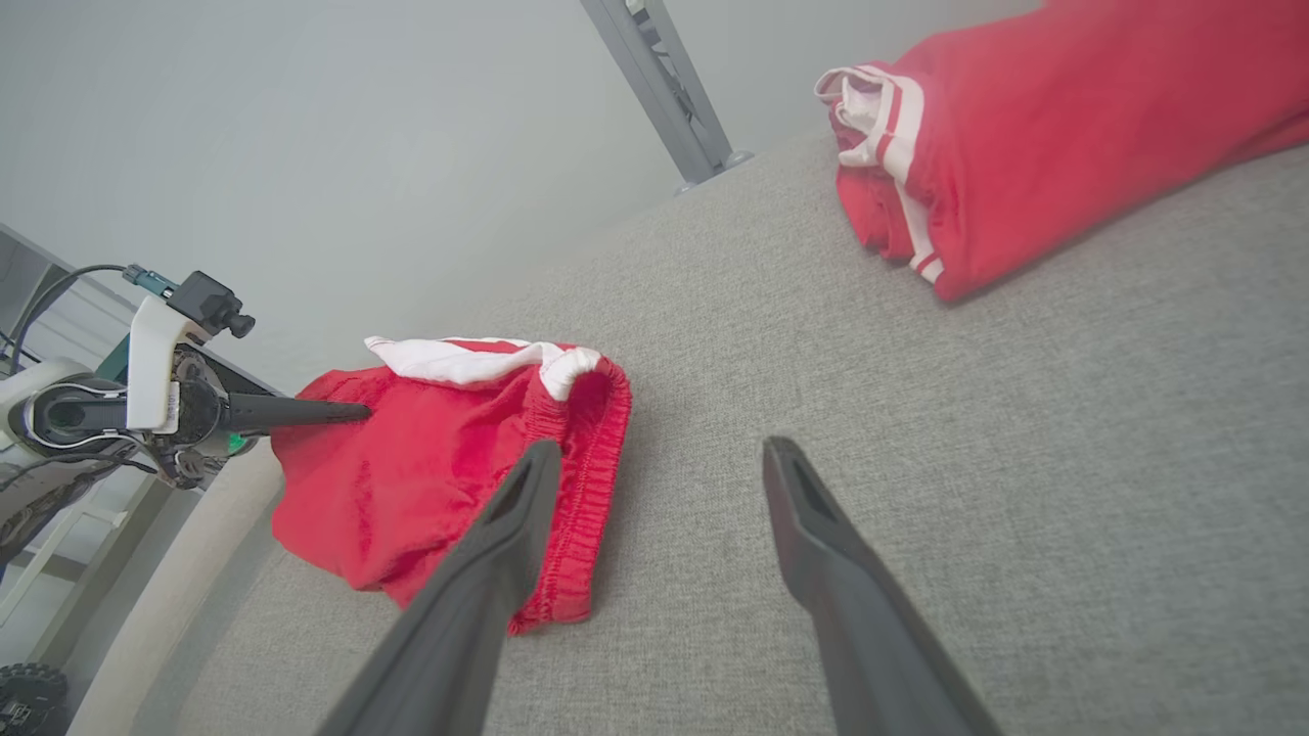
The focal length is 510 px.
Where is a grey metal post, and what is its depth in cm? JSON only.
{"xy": [665, 86], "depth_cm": 54.2}
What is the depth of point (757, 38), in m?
0.50
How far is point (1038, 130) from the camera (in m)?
0.17
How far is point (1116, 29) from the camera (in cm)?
17.8
